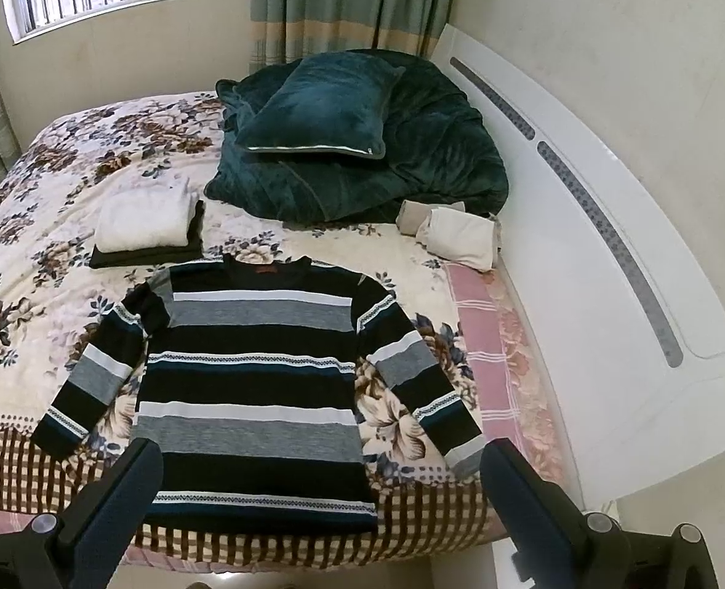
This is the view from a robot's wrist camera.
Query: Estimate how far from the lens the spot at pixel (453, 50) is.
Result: Along the camera's viewing axis, the spot at pixel (453, 50) is 133.0 cm out.
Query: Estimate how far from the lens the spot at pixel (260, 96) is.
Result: Along the camera's viewing axis, the spot at pixel (260, 96) is 110.4 cm out.
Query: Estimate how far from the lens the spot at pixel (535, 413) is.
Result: Along the camera's viewing axis, the spot at pixel (535, 413) is 67.1 cm out.
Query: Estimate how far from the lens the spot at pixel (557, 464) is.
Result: Along the camera's viewing axis, the spot at pixel (557, 464) is 61.6 cm out.
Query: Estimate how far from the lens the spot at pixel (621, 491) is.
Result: Along the camera's viewing axis, the spot at pixel (621, 491) is 49.9 cm out.
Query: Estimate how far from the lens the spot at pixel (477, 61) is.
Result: Along the camera's viewing axis, the spot at pixel (477, 61) is 116.1 cm out.
